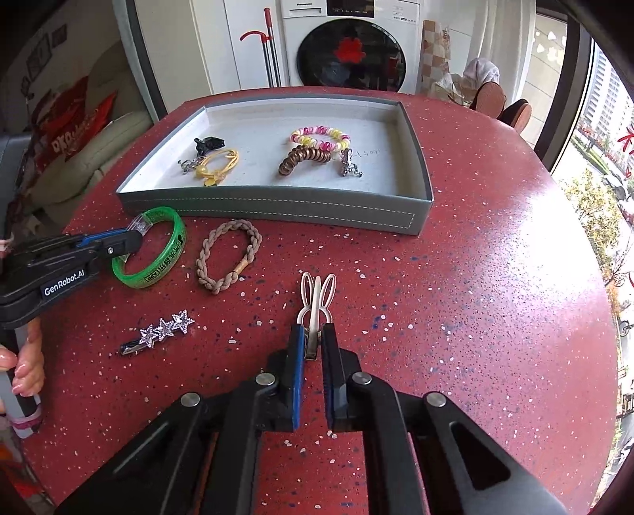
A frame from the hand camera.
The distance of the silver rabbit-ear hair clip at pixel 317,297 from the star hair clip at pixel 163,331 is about 0.10 metres.
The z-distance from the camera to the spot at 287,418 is 0.06 metres.
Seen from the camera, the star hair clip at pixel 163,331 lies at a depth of 0.14 metres.
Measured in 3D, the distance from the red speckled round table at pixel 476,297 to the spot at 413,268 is 0.05 metres.
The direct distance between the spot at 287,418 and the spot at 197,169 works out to 0.24 metres.
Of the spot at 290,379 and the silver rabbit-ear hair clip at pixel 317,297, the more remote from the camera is the silver rabbit-ear hair clip at pixel 317,297.
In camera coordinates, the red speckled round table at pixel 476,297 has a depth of 0.14 metres.
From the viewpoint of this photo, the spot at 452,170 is 0.22 metres away.
